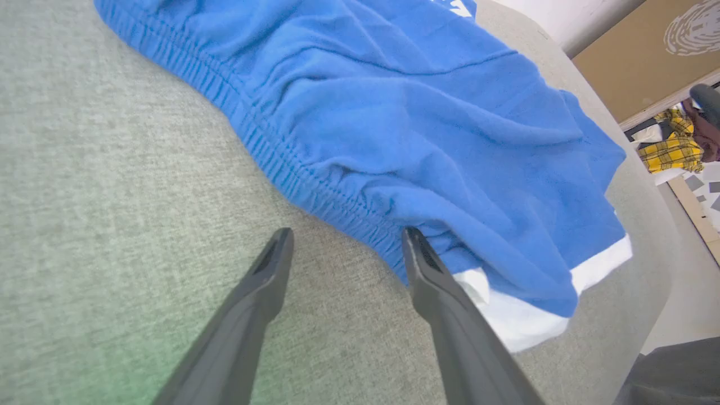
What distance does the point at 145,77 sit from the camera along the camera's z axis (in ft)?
0.36

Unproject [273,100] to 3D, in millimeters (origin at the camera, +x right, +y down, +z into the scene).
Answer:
(-32, -35, 105)

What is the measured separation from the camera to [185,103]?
110 mm

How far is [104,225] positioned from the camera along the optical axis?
0.08m

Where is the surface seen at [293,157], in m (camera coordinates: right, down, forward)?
(-0.024, -0.013, 0.100)

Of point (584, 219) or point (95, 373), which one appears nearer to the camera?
point (95, 373)

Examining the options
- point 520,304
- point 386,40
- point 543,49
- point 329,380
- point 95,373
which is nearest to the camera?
point 95,373

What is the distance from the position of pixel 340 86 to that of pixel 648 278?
1.156ft

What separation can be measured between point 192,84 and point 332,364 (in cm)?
12.2

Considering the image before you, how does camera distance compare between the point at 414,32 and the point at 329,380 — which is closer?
the point at 329,380

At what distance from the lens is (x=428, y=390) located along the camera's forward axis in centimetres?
11.0

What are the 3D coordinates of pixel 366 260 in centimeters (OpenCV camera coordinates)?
(0.3, 2.8, 11.6)

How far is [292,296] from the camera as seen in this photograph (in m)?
0.10

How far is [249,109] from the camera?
4.22 inches

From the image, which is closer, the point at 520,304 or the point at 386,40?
the point at 520,304

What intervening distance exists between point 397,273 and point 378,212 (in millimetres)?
32

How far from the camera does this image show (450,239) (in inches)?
4.23

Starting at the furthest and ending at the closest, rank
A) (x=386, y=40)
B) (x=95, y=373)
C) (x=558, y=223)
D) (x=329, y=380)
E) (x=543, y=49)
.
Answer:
(x=543, y=49), (x=558, y=223), (x=386, y=40), (x=329, y=380), (x=95, y=373)

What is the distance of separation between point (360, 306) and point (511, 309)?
0.210ft

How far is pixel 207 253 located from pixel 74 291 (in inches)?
1.39

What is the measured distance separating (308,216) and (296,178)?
19 millimetres

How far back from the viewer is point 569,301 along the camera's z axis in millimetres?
120

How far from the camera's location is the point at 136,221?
0.286 ft
